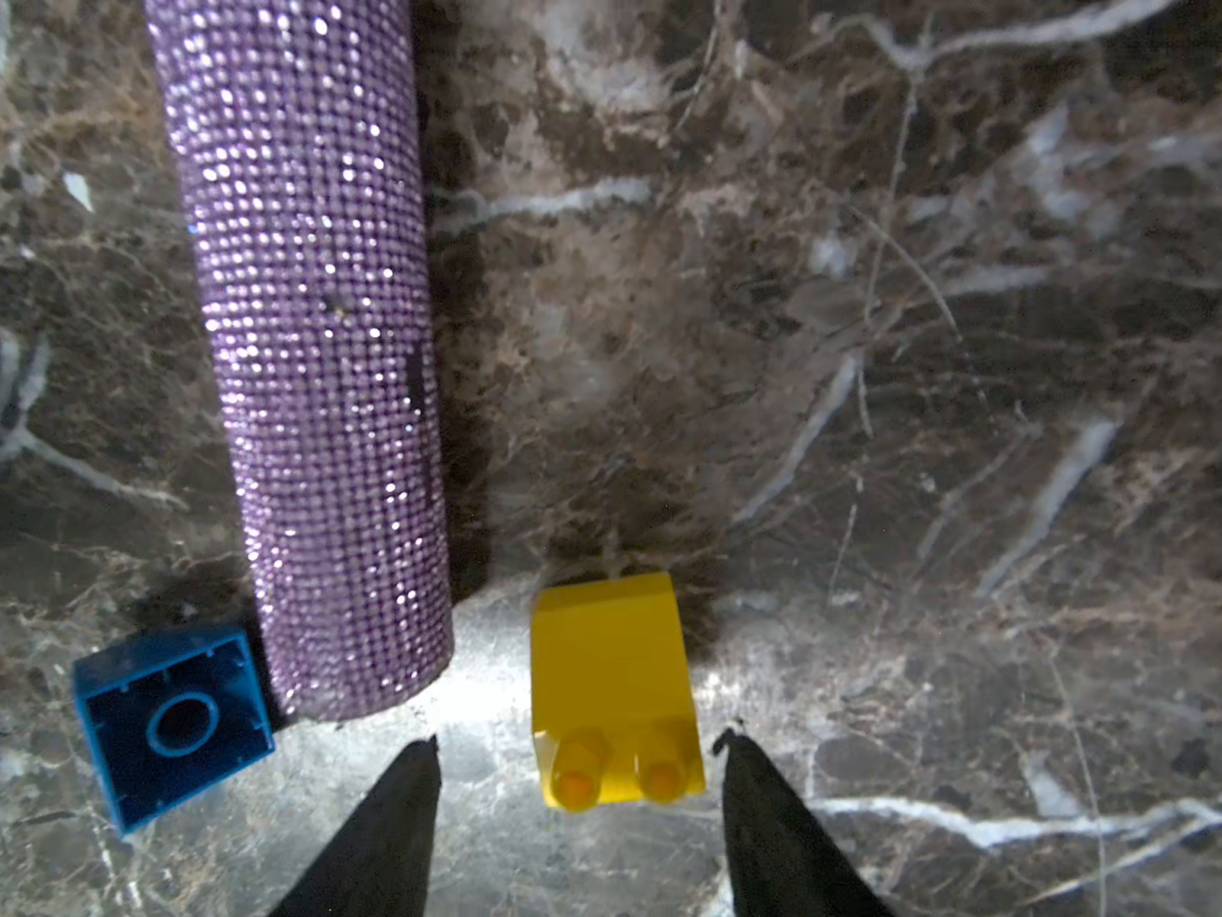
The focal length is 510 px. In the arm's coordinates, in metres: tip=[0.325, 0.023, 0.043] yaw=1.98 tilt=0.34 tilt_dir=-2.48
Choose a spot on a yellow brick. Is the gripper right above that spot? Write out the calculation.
Yellow brick: at (607, 667)
Spot straight below the gripper: (574, 765)
Offset right in the picture ~ 0.006 m
Offset up in the picture ~ 0.013 m
Picture right, in the arm's axes = (cos(yaw), sin(yaw)) = (cos(1.98), sin(1.98)) = (-0.398, 0.917)
Picture up, in the arm's axes = (-sin(yaw), cos(yaw)) = (-0.917, -0.398)
Move = offset right * picture right + offset up * picture up = 0.006 * (-0.398, 0.917) + 0.013 * (-0.917, -0.398) = (-0.014, 0.000) m
Goal = tip + move = (0.325, 0.023) + (-0.014, 0.000) = (0.311, 0.023) m
Distance to move = sqrt((-0.014)**2 + 0.000**2) = 0.014 m
Lined up (within 0.02 m)? 0.014 < 0.02, so yes
